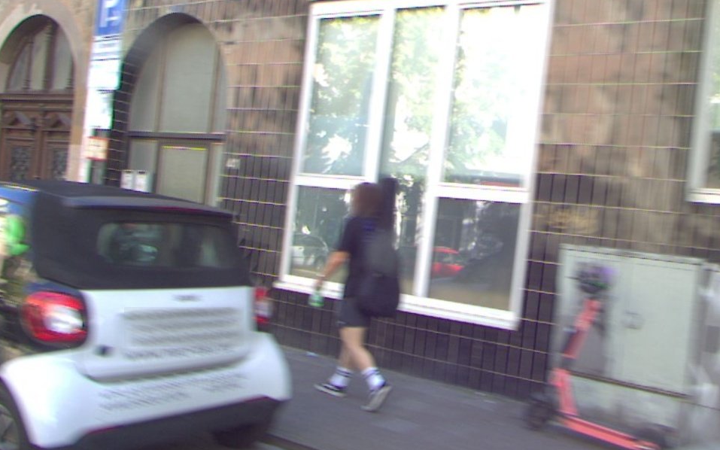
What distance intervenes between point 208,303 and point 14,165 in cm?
971

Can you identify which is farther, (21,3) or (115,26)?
(21,3)

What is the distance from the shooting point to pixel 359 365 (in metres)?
6.40

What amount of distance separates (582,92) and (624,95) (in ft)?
1.28

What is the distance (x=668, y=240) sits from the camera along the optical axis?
566 centimetres

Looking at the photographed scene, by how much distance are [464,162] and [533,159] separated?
2.52 ft

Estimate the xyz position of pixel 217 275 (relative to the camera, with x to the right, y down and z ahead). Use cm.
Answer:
(-80, 28, 443)

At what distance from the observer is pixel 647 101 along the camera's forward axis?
19.2 ft

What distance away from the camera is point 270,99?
28.2 feet

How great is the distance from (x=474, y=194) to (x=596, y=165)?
4.16 ft

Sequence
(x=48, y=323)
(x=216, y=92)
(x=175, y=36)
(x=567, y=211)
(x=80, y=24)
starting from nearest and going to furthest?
(x=48, y=323), (x=567, y=211), (x=216, y=92), (x=175, y=36), (x=80, y=24)

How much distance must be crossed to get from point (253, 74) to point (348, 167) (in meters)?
1.76

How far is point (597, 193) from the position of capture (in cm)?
607

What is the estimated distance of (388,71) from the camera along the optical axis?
304 inches

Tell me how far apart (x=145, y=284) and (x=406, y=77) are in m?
4.30

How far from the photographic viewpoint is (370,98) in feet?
26.0

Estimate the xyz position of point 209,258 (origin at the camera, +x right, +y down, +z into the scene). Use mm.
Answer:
(-827, 185, 4354)

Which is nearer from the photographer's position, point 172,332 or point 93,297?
point 93,297

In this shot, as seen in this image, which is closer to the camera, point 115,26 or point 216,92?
point 115,26

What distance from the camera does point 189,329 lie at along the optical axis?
420 cm

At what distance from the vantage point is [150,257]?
13.7ft

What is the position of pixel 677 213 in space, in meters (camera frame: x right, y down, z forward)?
(2.54, -0.10, 5.66)

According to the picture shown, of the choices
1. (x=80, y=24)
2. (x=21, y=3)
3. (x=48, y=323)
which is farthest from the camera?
(x=21, y=3)
